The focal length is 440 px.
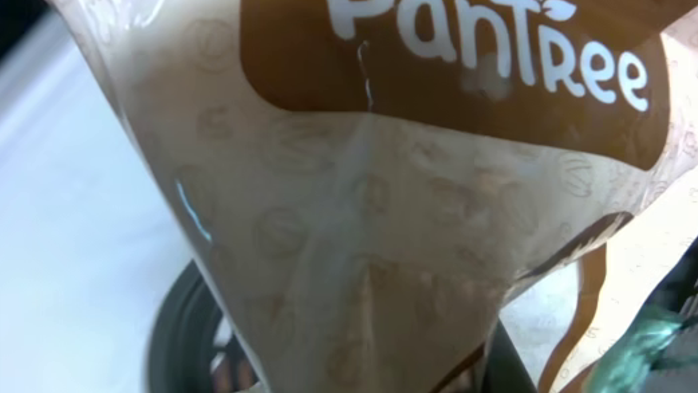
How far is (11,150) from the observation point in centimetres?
38.9

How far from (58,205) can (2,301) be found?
9.8 cm

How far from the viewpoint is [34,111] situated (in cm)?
38.9

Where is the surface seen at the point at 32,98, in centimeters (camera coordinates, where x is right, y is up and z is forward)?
(-27.5, 8.5, 38.7)

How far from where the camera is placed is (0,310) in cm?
40.5

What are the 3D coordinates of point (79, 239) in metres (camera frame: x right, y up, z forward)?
(-0.251, -0.040, 0.416)

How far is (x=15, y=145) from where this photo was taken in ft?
1.28

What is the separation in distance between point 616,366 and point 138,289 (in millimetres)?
424

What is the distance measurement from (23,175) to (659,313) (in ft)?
1.78

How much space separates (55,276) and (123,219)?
0.08 m

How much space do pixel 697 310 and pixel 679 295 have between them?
0.05 meters

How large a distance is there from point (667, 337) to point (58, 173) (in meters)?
0.52

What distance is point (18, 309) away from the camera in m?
0.41

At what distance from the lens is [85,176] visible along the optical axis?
40.6cm

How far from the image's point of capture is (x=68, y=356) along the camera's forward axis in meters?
0.44

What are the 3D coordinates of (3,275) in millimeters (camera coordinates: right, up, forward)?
(-308, -71, 401)

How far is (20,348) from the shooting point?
0.42 metres

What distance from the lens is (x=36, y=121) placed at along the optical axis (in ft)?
1.28
